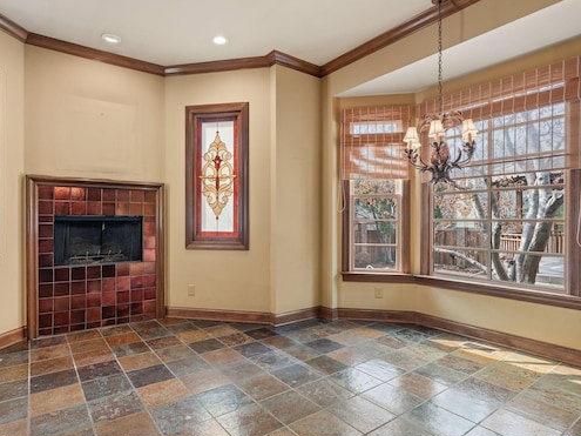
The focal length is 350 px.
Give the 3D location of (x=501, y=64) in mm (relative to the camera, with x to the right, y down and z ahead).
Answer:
(1995, -1460, 3554)

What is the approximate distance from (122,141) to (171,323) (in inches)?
86.1

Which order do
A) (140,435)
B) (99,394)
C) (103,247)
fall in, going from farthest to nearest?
(103,247) > (99,394) > (140,435)

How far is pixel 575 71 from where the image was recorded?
10.1ft

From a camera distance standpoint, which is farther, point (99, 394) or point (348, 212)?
point (348, 212)

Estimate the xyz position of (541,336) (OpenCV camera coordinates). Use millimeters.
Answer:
(2229, 1069, 3267)

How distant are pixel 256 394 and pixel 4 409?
1.64 meters

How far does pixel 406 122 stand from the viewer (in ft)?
13.8

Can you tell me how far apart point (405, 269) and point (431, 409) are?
6.96 ft

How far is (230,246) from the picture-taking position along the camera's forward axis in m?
4.09

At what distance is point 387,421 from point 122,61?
4.31m

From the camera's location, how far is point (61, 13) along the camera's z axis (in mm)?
3047

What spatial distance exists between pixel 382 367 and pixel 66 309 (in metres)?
3.21

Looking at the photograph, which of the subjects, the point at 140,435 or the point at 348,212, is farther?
the point at 348,212

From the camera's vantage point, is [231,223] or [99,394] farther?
[231,223]

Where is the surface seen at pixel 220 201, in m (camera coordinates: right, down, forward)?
(-0.88, -0.20, 4.18)

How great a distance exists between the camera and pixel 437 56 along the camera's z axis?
11.1 ft

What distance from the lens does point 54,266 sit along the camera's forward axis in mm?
3443

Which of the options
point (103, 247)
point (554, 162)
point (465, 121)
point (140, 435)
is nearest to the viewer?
point (140, 435)

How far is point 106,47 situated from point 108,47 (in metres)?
0.03

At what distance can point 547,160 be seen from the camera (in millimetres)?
3267

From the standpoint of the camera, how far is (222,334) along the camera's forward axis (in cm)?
362

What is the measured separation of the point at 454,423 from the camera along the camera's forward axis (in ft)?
7.00
